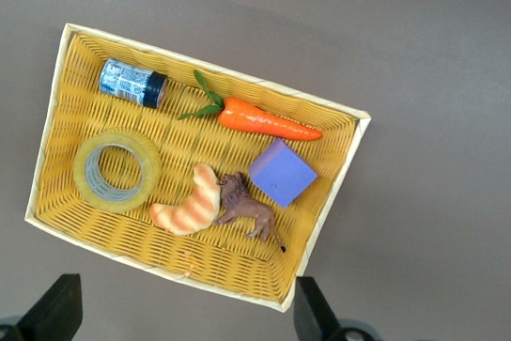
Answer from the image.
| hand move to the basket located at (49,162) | Left by 21.3 centimeters, up by 0.8 centimeters, forward by 33.7 centimeters. |
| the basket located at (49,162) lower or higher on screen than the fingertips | Higher. |
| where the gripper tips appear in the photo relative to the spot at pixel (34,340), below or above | Above. |
